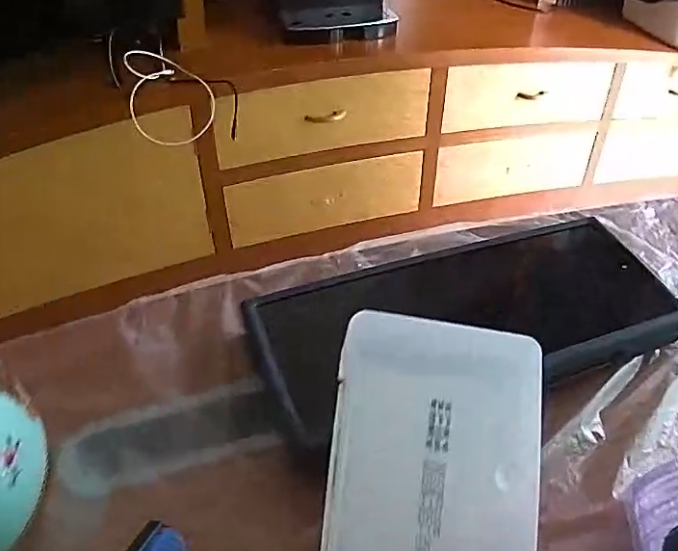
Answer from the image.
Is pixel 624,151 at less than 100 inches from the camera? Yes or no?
yes
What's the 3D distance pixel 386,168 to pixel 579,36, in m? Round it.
0.55 meters
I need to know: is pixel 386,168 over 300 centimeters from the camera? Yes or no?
no
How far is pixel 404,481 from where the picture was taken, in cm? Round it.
13 centimeters
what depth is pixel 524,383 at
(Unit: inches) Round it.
6 inches
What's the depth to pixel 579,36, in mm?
1198 millimeters
